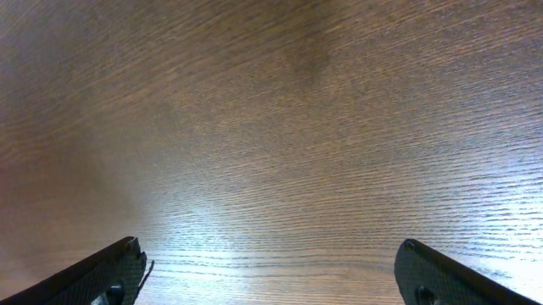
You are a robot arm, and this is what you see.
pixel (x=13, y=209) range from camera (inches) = 14.7
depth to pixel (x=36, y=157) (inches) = 12.1
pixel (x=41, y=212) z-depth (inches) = 13.6
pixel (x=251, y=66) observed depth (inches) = 6.9
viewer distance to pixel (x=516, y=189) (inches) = 5.7
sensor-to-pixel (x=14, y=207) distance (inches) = 14.6
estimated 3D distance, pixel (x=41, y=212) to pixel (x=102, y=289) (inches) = 14.5
